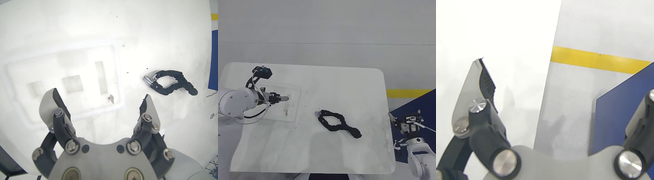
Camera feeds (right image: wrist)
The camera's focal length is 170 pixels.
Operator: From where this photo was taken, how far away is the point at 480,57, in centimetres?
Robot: The range from the camera to the point at 480,57 is 23.4 centimetres.
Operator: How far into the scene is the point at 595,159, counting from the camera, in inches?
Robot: The point at 595,159 has a depth from the camera of 2.6 inches.
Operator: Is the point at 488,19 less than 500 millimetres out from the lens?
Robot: yes
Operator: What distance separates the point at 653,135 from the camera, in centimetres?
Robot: The point at 653,135 lies at roughly 6.9 centimetres from the camera.
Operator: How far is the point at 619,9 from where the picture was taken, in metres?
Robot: The camera is separated from the point at 619,9 by 0.914 metres.
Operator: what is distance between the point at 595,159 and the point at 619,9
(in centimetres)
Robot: The segment joining the point at 595,159 and the point at 619,9 has a length of 108.9 centimetres.
